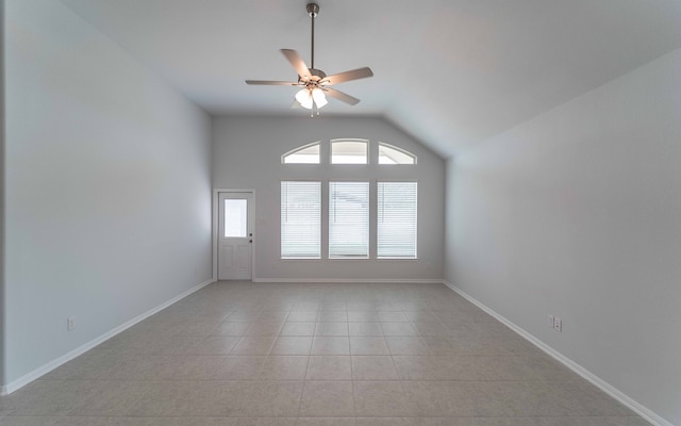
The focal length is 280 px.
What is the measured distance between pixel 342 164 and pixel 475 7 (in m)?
3.75

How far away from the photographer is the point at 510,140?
12.0 feet

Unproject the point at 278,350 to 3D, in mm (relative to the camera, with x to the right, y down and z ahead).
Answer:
(-668, 1478, 2971)

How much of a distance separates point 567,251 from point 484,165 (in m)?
1.93

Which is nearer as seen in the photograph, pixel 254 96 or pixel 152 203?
pixel 152 203

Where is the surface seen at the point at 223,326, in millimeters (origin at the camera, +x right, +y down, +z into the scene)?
(-1519, 1477, 3611)

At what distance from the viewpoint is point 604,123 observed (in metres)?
2.38

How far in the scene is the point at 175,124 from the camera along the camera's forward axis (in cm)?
452

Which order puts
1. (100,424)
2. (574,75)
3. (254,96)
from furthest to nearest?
(254,96) → (574,75) → (100,424)

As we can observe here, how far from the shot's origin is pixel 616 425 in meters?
1.94

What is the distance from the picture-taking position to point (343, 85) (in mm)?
4293

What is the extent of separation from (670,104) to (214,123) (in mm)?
6394

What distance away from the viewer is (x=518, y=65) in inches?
107

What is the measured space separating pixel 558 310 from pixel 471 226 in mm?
2027

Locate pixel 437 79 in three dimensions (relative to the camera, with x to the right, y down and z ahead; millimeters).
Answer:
(1269, -1740, 3609)

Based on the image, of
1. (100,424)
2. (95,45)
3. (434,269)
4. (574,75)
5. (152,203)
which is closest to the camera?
(100,424)

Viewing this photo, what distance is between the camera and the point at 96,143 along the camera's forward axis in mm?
3041

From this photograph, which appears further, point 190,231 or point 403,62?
point 190,231

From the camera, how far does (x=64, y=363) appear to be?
2.65m

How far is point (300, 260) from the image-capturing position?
5859 mm

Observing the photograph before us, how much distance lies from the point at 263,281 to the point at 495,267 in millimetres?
4311

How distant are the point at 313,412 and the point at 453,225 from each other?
4340 millimetres

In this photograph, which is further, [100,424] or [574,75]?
[574,75]
